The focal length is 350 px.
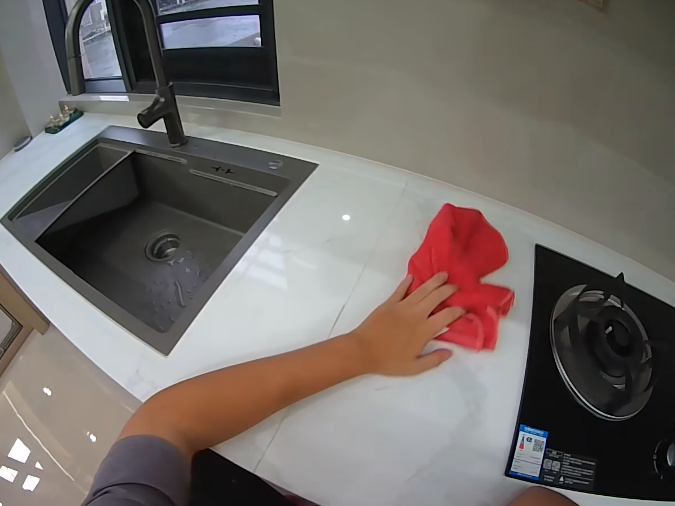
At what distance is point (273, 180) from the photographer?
686 mm

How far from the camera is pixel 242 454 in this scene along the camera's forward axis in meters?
0.328

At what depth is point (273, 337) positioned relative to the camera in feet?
1.419

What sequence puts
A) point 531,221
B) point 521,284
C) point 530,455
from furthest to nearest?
point 531,221
point 521,284
point 530,455

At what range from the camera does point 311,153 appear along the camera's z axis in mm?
719

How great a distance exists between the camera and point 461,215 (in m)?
0.515

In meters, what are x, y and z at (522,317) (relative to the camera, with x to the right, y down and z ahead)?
(0.277, 0.093, 0.460)

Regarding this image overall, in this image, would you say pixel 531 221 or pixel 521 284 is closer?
pixel 521 284

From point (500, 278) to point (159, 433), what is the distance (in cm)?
49.7

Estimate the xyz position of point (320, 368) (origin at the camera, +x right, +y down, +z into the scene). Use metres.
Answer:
(-0.018, 0.125, 0.359)

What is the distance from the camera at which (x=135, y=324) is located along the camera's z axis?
1.421ft

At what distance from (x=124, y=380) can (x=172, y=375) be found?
0.073 m

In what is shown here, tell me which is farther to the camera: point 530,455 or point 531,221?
point 531,221

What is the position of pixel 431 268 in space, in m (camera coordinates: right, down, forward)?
(0.129, 0.020, 0.464)

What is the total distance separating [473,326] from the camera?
402 millimetres

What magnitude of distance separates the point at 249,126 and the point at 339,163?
0.265 metres

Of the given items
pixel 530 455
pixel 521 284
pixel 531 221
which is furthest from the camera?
pixel 531 221

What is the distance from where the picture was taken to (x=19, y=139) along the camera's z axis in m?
0.894

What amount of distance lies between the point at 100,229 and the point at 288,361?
0.866 m

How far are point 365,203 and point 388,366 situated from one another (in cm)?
31.4

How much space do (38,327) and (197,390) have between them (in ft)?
5.516

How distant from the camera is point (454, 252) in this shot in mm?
473

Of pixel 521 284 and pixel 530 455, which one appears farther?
pixel 521 284
